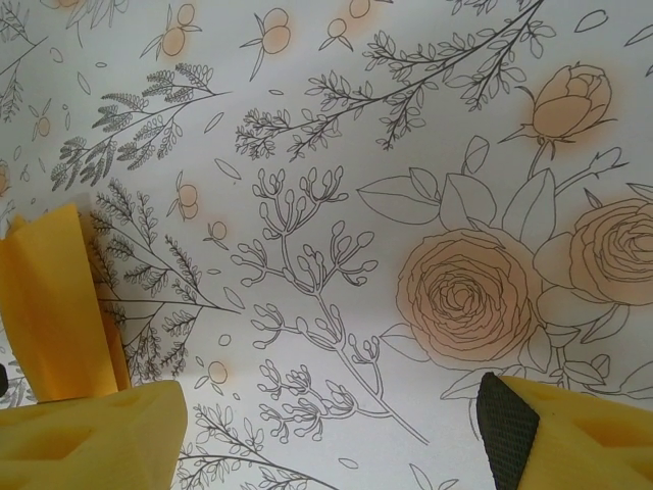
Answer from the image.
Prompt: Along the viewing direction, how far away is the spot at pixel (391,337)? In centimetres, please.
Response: The depth is 12.3 cm.

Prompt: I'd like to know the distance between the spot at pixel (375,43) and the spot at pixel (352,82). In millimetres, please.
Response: Looks like 13 mm.

